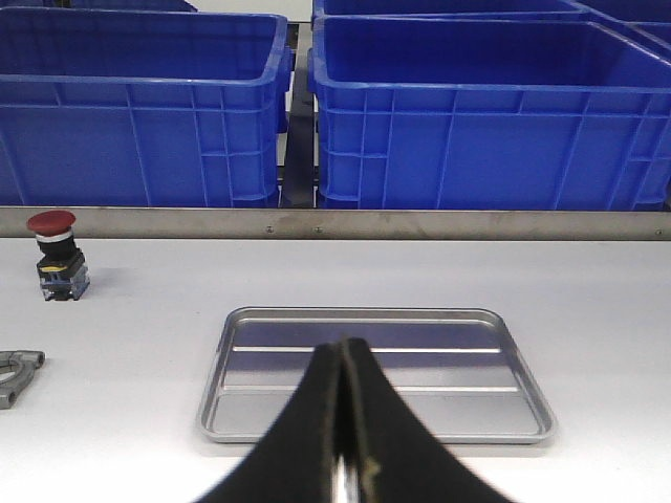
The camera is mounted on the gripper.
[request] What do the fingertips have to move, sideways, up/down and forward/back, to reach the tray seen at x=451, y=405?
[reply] right 7.9 cm, then down 16.6 cm, then forward 20.3 cm
